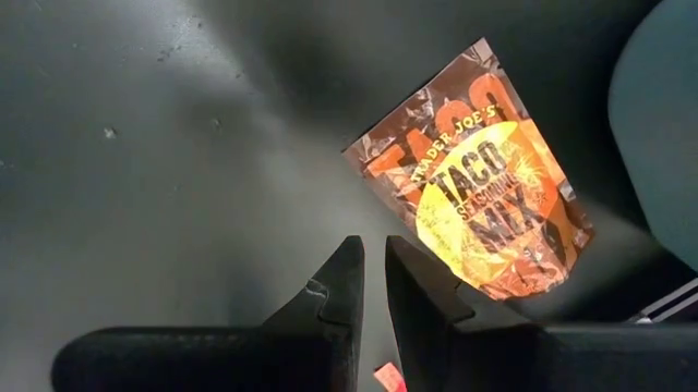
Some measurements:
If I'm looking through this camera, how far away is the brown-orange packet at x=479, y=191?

The brown-orange packet at x=479, y=191 sits about 187 mm away.

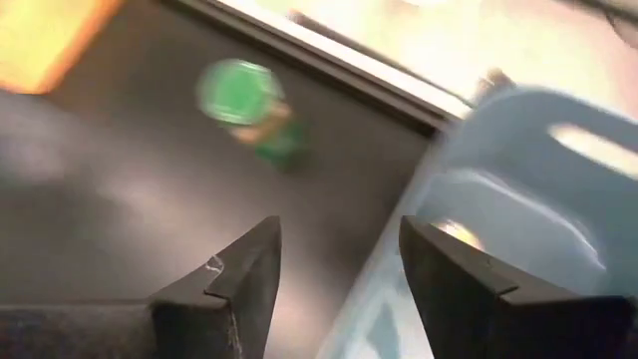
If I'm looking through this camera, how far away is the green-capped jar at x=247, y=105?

The green-capped jar at x=247, y=105 sits about 218 mm away.

